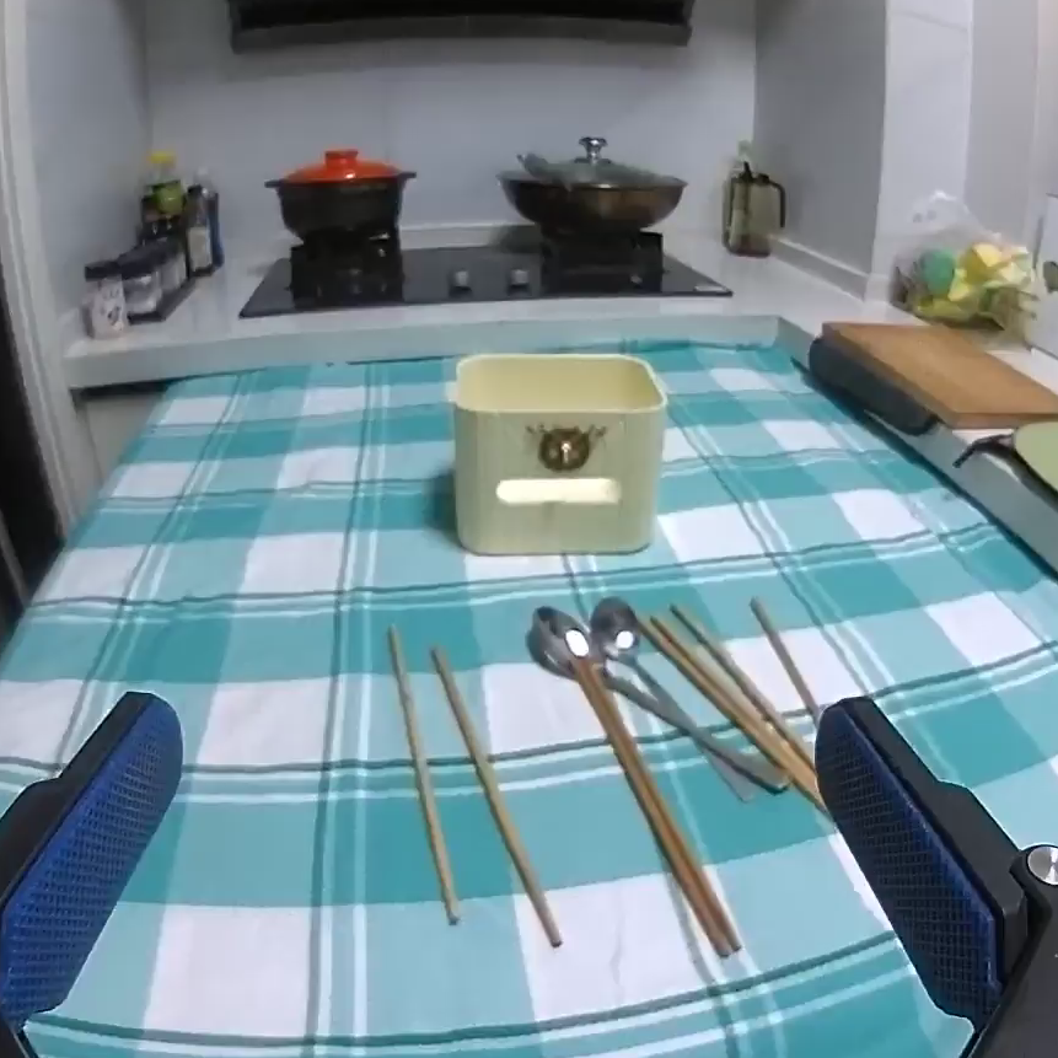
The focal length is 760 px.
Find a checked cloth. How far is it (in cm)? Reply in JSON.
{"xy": [278, 1034], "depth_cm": 25.5}
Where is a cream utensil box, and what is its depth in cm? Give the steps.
Pixel: (558, 440)
Edges: (455, 454), (661, 454)
Size in the image = 661 − 455 = 206 px
Actual size ≈ 15.6 cm
Depth = focal length × actual size ÷ size in the image = 760 × 15.6 ÷ 206 = 57.6 cm
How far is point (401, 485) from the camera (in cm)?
70.8
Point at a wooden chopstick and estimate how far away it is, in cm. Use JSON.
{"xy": [441, 667], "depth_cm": 48.2}
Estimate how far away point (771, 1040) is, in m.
0.246
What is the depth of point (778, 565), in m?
0.583
